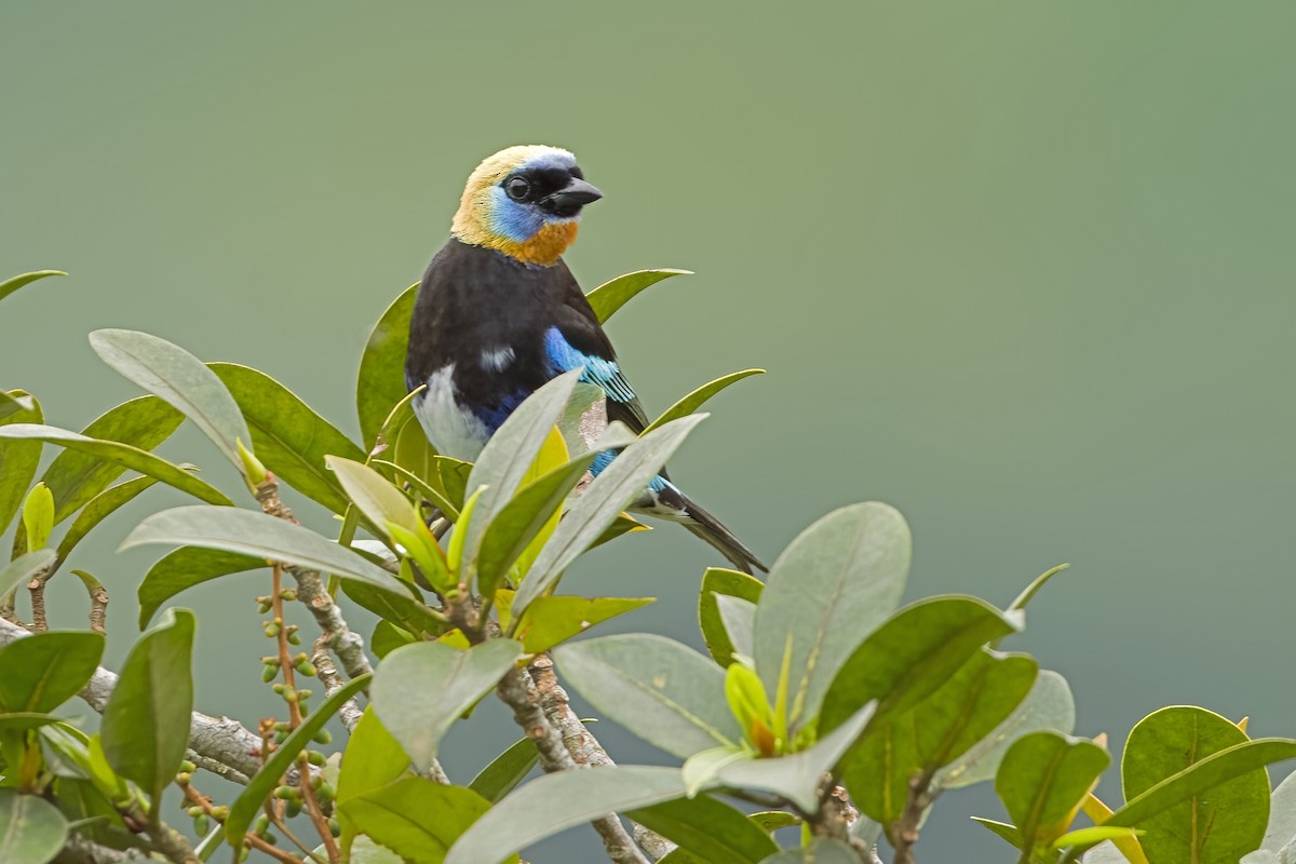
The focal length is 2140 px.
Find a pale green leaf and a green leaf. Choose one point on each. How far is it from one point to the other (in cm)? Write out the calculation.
Pale green leaf: pixel (176, 383), depth ≈ 54.1 cm
Green leaf: pixel (258, 541), depth ≈ 49.2 cm
Offset across the image ≈ 4.8 cm
Depth offset = 54.1 − 49.2 = 4.9 cm
Total distance = √(offset across the image² + depth offset²) = √(4.8² + 4.9²) = 6.9 cm
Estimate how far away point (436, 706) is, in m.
0.473
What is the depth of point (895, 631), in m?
0.470
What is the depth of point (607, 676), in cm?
47.9
